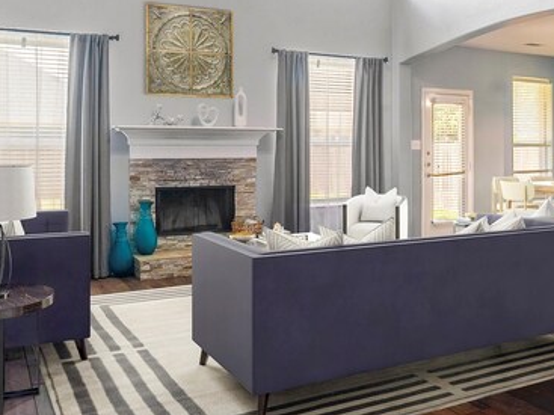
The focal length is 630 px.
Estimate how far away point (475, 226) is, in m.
3.758
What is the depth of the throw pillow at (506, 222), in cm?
385.0
